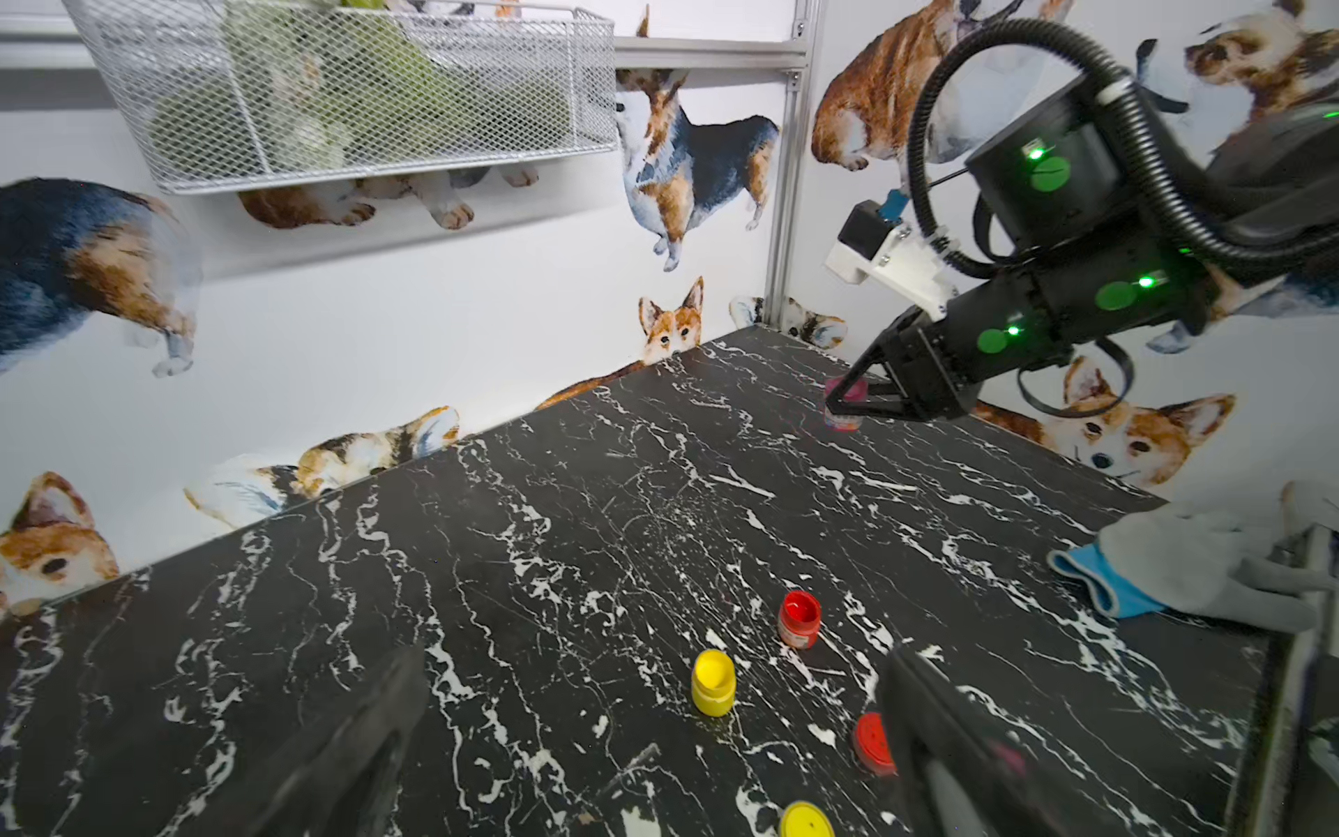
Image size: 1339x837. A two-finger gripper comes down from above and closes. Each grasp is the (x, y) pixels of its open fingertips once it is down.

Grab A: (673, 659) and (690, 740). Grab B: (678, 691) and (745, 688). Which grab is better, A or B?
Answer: B

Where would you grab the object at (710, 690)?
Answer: [[679, 684], [746, 698]]

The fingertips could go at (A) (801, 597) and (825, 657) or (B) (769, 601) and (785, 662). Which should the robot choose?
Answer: A

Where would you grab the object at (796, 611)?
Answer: [[766, 614], [829, 640]]

